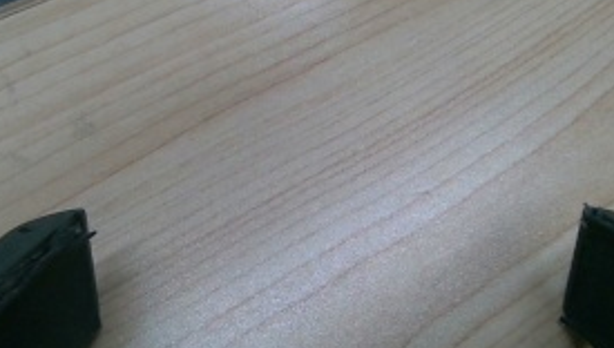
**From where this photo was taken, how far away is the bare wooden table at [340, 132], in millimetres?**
116 mm

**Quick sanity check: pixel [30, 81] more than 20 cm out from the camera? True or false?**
False

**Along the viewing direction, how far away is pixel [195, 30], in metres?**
0.130 m

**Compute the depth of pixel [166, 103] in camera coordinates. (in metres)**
0.118 m

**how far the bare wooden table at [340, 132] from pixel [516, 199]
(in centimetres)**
4.2 cm

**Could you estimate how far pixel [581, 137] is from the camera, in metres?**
0.118 m

